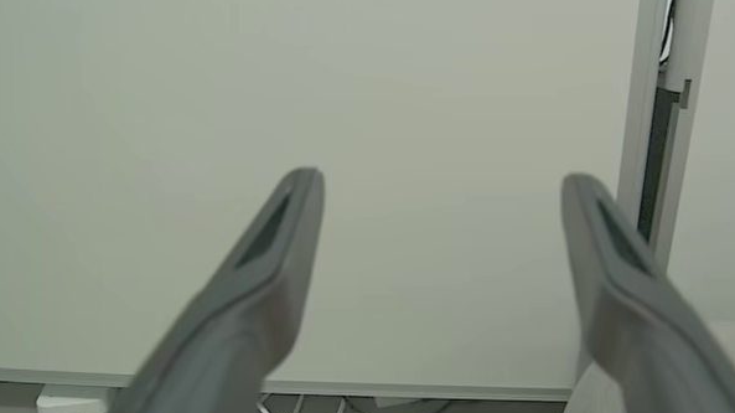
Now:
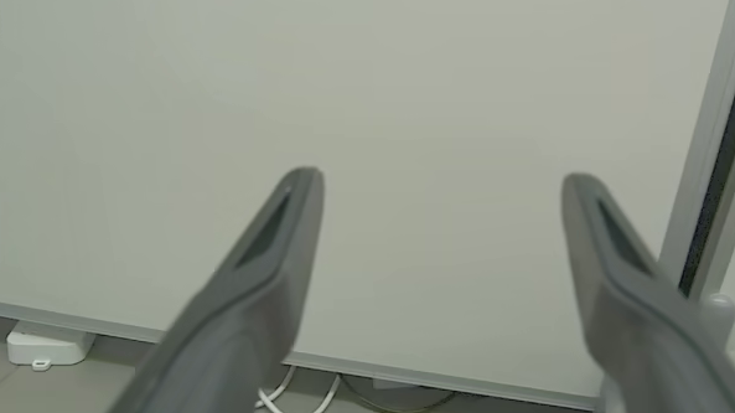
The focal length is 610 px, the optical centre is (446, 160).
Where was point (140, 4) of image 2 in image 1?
[136, 90]
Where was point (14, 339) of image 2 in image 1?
[42, 402]
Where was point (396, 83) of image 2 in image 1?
[365, 134]
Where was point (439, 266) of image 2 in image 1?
[421, 287]
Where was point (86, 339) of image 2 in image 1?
[109, 394]
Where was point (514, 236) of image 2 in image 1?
[484, 253]
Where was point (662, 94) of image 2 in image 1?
[592, 118]
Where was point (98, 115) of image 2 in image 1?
[106, 190]
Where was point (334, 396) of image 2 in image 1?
out of view
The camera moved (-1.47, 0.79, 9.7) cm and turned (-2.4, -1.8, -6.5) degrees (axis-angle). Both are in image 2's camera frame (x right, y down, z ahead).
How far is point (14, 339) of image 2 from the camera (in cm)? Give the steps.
In image 1: (42, 402)
Lens distortion: small
Without the rotation = (42, 402) rotated by (2.4, 1.8, 6.5) degrees = (52, 324)
Shift in x = 52 − 14 = 38 px
Pixels from centre = 52 − 446 = -394 px
Depth = (focal length × move right − pixels from centre × move ahead) / shift = (610 × (-1.47) − (-394) × 9.7) / 38 = (-896.7 − (-3821.8)) / 38 = 2925.1 / 38 = 77.0 cm
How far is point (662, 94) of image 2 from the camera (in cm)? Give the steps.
In image 1: (592, 118)
Lens distortion: small
Without the rotation = (592, 118) rotated by (2.4, 1.8, 6.5) degrees = (618, 110)
Shift in x = 618 − 662 = -44 px
Pixels from centre = 618 − 446 = 172 px
Depth = (focal length × move right − pixels from centre × move ahead) / shift = (610 × (-1.47) − 172 × 9.7) / (-44) = (-896.7 − 1668.4) / (-44) = -2565.1 / (-44) = 58.3 cm
